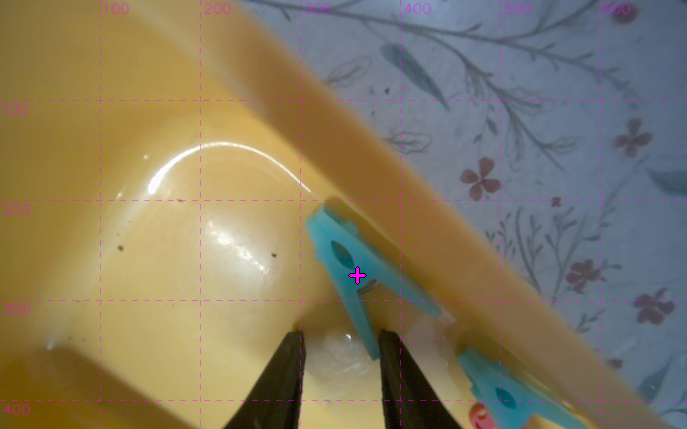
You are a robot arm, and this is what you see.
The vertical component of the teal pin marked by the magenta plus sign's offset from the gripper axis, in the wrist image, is three centimetres up.
